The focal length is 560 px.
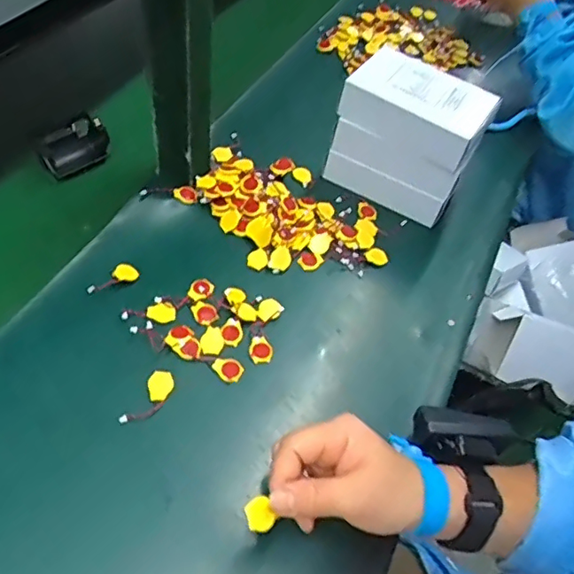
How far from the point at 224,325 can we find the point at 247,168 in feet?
0.643

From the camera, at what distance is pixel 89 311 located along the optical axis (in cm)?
49.7

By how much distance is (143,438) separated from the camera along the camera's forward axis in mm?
433

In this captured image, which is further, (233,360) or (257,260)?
(257,260)

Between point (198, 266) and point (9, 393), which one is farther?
point (198, 266)

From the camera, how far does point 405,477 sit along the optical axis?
380mm

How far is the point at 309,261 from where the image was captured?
568 millimetres

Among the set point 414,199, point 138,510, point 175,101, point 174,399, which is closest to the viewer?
point 138,510

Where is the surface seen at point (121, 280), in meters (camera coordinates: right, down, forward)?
(-0.150, -0.006, 0.512)

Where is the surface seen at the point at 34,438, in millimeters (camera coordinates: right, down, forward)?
(-187, 112, 417)

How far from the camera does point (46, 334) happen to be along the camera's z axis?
1.565 feet

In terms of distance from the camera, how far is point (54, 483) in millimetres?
402

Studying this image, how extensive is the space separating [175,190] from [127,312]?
0.537 ft

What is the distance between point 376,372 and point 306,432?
0.138 m

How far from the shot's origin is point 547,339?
0.716 metres

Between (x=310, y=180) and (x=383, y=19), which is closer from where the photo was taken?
(x=310, y=180)

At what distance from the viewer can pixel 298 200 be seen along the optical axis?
612 mm

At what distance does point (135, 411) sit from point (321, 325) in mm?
183

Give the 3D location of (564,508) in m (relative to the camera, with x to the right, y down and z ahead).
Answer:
(0.185, 0.147, 0.376)

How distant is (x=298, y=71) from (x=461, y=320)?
0.398 m

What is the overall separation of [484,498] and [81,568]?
281 millimetres

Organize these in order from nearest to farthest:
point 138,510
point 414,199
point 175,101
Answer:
point 138,510, point 175,101, point 414,199

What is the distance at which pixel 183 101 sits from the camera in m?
0.520
